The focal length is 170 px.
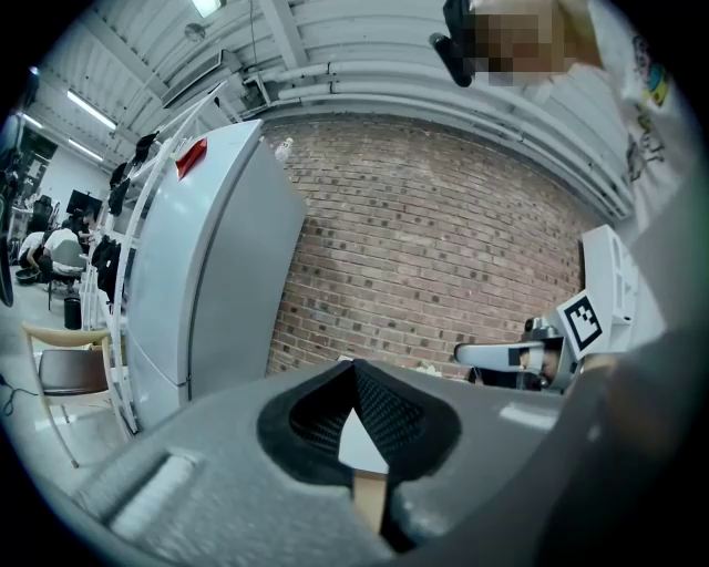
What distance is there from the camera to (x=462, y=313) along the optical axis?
81.3cm

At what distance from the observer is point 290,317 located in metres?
0.918

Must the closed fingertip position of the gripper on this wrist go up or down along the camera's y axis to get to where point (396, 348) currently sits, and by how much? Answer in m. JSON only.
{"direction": "down", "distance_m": 0.303}

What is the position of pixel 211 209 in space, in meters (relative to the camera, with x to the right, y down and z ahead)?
(-0.385, -0.192, 0.349)

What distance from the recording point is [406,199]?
0.925 metres

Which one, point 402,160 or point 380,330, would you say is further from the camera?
point 402,160

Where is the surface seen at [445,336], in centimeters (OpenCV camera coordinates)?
(49.1, 29.7, 81.1)

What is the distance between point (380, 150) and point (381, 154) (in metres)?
0.047

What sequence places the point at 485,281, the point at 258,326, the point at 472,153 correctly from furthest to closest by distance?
the point at 472,153
the point at 485,281
the point at 258,326

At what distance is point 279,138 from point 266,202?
113.9 cm

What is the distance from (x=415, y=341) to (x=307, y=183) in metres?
1.190

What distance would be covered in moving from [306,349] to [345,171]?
114.4 cm

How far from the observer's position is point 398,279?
0.876 meters

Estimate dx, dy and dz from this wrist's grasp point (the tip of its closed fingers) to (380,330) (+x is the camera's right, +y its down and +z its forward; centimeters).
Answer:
(13.0, 20.9, 74.6)

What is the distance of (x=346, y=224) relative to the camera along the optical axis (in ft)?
3.106

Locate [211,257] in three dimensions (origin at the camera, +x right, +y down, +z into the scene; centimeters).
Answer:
(-41.9, -6.9, 40.0)

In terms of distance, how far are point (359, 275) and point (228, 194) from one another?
684mm

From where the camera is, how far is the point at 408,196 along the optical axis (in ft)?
3.037

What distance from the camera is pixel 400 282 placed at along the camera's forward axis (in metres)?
0.872

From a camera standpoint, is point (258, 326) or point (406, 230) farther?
point (406, 230)

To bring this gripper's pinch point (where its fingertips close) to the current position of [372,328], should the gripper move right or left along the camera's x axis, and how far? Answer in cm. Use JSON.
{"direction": "right", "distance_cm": 8.9}

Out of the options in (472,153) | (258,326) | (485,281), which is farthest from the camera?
(472,153)

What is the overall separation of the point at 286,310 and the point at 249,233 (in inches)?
20.60

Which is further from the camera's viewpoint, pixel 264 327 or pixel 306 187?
pixel 306 187

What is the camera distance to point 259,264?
2.083ft

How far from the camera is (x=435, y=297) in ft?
2.762

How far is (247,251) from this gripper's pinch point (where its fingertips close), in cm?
61.2
